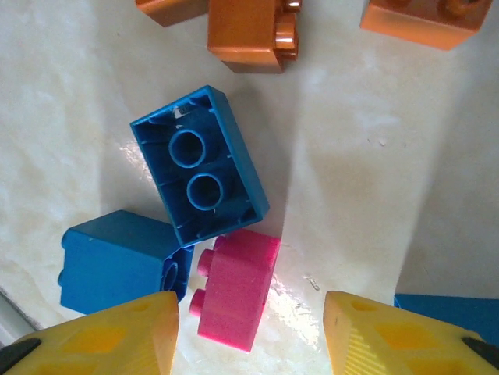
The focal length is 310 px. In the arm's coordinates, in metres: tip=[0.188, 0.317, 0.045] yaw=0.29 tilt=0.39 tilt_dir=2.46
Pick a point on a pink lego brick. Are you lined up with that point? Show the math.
Pink lego brick: pixel (238, 267)
Spot straight below the gripper: (255, 298)
Gap right in the picture ≈ -0.005 m
Gap up in the picture ≈ 0.010 m
Picture right, in the arm's axes = (cos(yaw), sin(yaw)) = (cos(0.29), sin(0.29)) = (0.958, 0.286)
Picture up, in the arm's axes = (-sin(yaw), cos(yaw)) = (-0.286, 0.958)
Move = gap right × picture right + gap up × picture up = -0.005 × (0.958, 0.286) + 0.010 × (-0.286, 0.958) = (-0.008, 0.008) m
New position = tip + move = (0.188, 0.317) + (-0.008, 0.008) = (0.180, 0.325) m
Distance to move = √((-0.008)² + 0.008²) = 0.011 m
Lined up (within 0.02 m)? 0.011 < 0.02, so yes
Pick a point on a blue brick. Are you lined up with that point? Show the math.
Blue brick: pixel (475, 314)
Spot straight below the gripper: (255, 298)
Gap right in the picture ≈ 0.074 m
Gap up in the picture ≈ -0.011 m
Picture right, in the arm's axes = (cos(yaw), sin(yaw)) = (cos(0.29), sin(0.29)) = (0.958, 0.286)
Picture up, in the arm's axes = (-sin(yaw), cos(yaw)) = (-0.286, 0.958)
Move = gap right × picture right + gap up × picture up = 0.074 × (0.958, 0.286) + (-0.011) × (-0.286, 0.958) = (0.074, 0.011) m
New position = tip + move = (0.188, 0.317) + (0.074, 0.011) = (0.262, 0.328) m
Distance to move = √(0.074² + 0.011²) = 0.075 m
Lined up (within 0.02 m)? 0.075 ≥ 0.02, so no
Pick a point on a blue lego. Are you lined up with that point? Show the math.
Blue lego: pixel (189, 140)
Spot straight below the gripper: (255, 298)
Gap right in the picture ≈ -0.028 m
Gap up in the picture ≈ 0.051 m
Picture right, in the arm's axes = (cos(yaw), sin(yaw)) = (cos(0.29), sin(0.29)) = (0.958, 0.286)
Picture up, in the arm's axes = (-sin(yaw), cos(yaw)) = (-0.286, 0.958)
Move = gap right × picture right + gap up × picture up = -0.028 × (0.958, 0.286) + 0.051 × (-0.286, 0.958) = (-0.041, 0.041) m
New position = tip + move = (0.188, 0.317) + (-0.041, 0.041) = (0.147, 0.358) m
Distance to move = √((-0.041)² + 0.041²) = 0.058 m
Lined up (within 0.02 m)? 0.058 ≥ 0.02, so no
